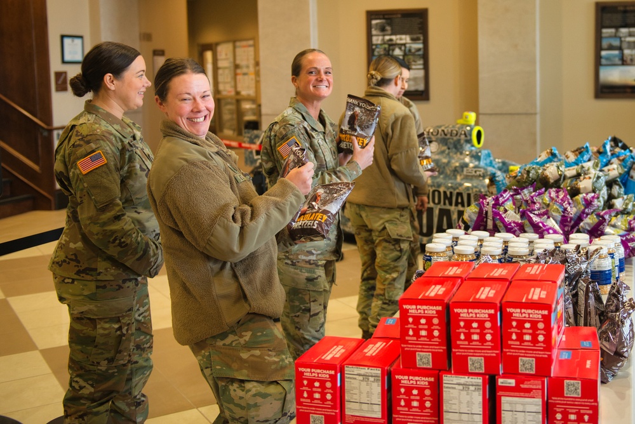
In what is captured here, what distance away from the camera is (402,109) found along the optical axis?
4.21 metres

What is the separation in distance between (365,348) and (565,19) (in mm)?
7690

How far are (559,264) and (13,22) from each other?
1005 cm

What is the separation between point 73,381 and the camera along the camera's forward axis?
297 centimetres

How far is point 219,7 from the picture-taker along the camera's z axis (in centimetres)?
1585

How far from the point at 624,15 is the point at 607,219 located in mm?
5961

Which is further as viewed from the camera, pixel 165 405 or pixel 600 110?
pixel 600 110

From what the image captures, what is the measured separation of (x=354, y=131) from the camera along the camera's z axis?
129 inches

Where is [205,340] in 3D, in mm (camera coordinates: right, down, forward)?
(-350, 402, 2201)

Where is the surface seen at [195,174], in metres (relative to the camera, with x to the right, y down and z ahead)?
(-0.35, -0.11, 2.03)

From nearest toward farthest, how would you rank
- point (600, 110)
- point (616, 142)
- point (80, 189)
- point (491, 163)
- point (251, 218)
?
point (251, 218)
point (80, 189)
point (616, 142)
point (491, 163)
point (600, 110)

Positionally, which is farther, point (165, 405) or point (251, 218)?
point (165, 405)

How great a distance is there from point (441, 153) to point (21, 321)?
3765mm

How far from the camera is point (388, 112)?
13.7 ft

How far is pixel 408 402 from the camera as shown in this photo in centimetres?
179

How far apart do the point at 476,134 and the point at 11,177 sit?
7.33m

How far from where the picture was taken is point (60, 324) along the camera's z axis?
529 centimetres

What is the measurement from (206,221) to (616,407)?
4.24 ft

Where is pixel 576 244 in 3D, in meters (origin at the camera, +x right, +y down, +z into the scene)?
(0.95, 0.12, 2.57)

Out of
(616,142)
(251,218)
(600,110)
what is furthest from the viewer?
(600,110)

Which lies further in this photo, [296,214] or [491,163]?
[491,163]

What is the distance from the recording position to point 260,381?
2178 mm

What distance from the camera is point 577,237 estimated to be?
2.65m
